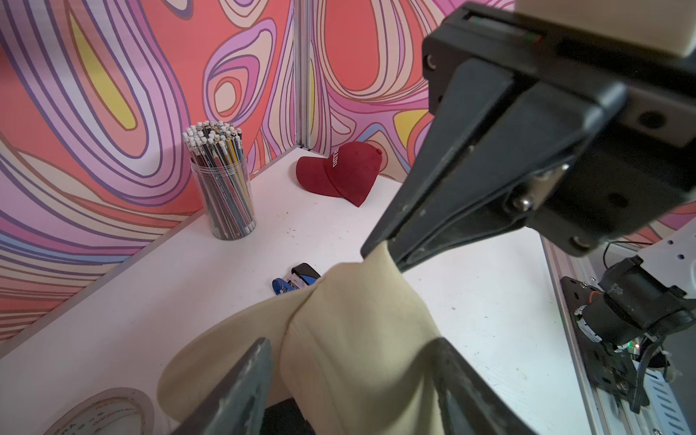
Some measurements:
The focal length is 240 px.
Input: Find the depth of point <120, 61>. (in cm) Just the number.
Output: 34.9
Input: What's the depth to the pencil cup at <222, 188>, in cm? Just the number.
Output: 40.4
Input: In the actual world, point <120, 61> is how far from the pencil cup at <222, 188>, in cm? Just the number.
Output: 21.0
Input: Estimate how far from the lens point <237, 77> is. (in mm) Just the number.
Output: 537
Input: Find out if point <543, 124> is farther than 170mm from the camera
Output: no
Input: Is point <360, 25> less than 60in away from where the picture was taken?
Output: yes
